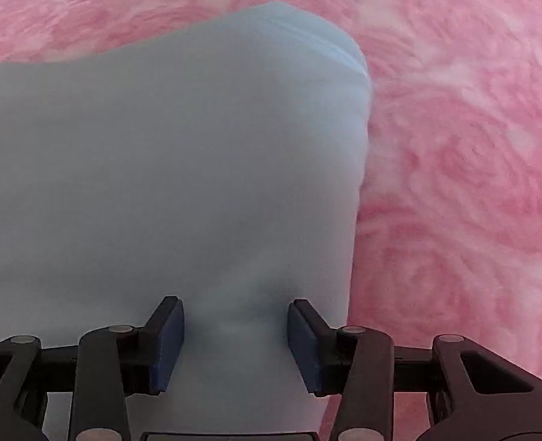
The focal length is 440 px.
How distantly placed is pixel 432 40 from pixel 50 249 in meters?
0.315

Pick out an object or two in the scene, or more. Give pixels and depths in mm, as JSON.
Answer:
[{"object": "pale blue garment", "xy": [135, 172], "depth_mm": 165}, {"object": "pink rose-patterned blanket", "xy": [498, 77], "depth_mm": 291}]

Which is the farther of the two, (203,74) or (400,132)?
(400,132)

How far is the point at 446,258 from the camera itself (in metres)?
0.197

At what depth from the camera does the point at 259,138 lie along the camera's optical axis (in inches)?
6.51

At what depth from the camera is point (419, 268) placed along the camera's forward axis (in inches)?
7.71

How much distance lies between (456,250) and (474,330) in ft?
0.136

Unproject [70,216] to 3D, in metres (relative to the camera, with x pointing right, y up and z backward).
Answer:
(-0.077, 0.001, -0.160)

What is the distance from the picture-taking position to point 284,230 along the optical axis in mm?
150

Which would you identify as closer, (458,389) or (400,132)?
(458,389)

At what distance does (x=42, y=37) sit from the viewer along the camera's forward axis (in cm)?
37.1

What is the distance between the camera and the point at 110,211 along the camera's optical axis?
0.521ft

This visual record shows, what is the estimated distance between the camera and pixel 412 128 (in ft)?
0.839

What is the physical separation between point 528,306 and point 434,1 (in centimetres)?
30.8

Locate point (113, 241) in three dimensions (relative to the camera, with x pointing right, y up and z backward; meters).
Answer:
(-0.056, -0.008, -0.154)

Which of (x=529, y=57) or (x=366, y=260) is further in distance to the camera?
(x=529, y=57)

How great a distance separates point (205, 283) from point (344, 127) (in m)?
0.084

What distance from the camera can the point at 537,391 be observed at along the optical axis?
65 millimetres
